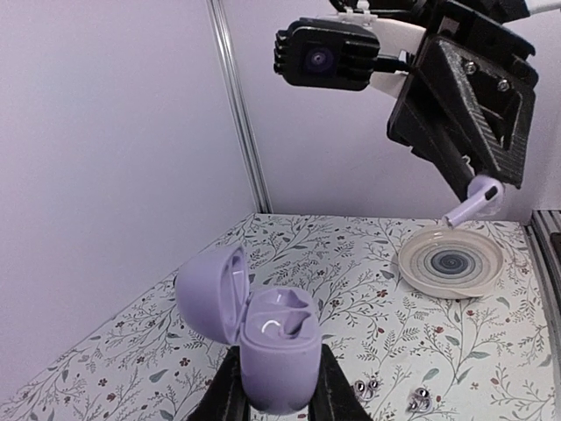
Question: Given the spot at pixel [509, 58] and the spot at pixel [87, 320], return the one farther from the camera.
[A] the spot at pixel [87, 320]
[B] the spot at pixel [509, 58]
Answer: A

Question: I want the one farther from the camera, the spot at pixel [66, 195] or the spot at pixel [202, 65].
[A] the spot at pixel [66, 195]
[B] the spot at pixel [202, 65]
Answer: B

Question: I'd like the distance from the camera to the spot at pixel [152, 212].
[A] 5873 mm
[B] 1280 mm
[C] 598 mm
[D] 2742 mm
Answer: C

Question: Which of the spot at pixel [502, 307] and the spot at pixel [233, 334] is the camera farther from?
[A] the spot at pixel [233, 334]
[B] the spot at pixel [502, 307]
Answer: B

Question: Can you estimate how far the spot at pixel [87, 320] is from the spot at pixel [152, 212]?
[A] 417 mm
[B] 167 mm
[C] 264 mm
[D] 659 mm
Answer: C

